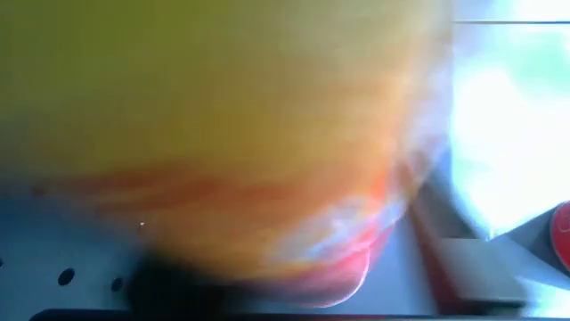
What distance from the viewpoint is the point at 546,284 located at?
0.17m

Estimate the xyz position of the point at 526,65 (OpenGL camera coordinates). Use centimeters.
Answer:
(21.2, 8.7, -25.0)

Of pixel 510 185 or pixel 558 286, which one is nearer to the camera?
pixel 558 286

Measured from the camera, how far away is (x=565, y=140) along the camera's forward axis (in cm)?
21.2

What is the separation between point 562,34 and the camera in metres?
0.27

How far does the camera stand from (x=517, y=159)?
0.21 meters

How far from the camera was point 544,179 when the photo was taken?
199 millimetres

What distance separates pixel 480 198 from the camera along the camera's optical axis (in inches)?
7.71

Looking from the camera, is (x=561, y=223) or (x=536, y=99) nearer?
(x=561, y=223)

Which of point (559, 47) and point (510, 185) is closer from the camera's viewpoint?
point (510, 185)

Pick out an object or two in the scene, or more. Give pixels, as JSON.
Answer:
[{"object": "can", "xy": [222, 116]}]

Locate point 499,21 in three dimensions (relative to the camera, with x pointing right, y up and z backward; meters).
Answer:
(0.209, 0.140, -0.279)

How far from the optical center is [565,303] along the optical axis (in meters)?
0.16

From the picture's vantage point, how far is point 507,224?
0.610 feet

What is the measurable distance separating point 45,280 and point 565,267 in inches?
10.17

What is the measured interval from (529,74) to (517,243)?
0.16 metres

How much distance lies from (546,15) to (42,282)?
425 millimetres
